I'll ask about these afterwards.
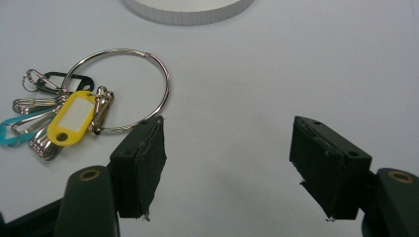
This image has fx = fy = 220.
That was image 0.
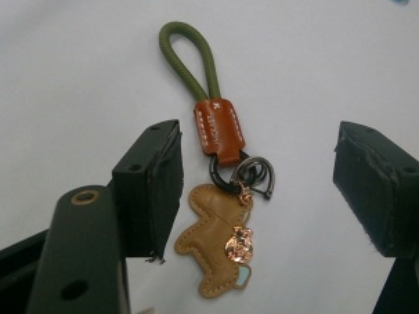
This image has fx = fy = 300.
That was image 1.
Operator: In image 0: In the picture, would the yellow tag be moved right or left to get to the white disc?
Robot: right
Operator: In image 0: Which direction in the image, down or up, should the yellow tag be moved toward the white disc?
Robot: up
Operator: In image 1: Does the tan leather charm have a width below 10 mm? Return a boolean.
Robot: false
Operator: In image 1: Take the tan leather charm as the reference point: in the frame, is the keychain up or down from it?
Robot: down
